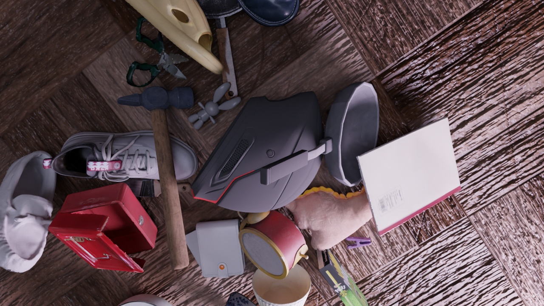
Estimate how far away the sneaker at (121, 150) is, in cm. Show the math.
Edges: (43, 161), (197, 158)
Physical size parallel to the image plane ≈ 28.2 cm
Apparent size = √((197 − 43)² + (161 − 158)²) = 154 px
Focal length ≈ 390 px
Distance = focal length × physical size / apparent size = 390 × 28.2 / 154 = 71.4 cm
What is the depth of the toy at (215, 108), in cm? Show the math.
Edges: (188, 118), (230, 85)
Physical size parallel to the image plane ≈ 10.1 cm
Apparent size = √((230 − 188)² + (118 − 85)²) = 53 px
Distance = focal length × physical size / apparent size = 390 × 10.1 / 53 = 74.3 cm
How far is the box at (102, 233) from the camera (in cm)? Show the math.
Edges: (48, 227), (157, 228)
Physical size parallel to the image plane ≈ 20.5 cm
Apparent size = √((157 − 48)² + (228 − 227)²) = 109 px
Distance = focal length × physical size / apparent size = 390 × 20.5 / 109 = 73.3 cm
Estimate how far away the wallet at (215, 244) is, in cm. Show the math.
Edges: (188, 246), (241, 246)
Physical size parallel to the image plane ≈ 10.8 cm
Apparent size = 241 − 188 = 53 px
Distance = focal length × physical size / apparent size = 390 × 10.8 / 53 = 79.5 cm
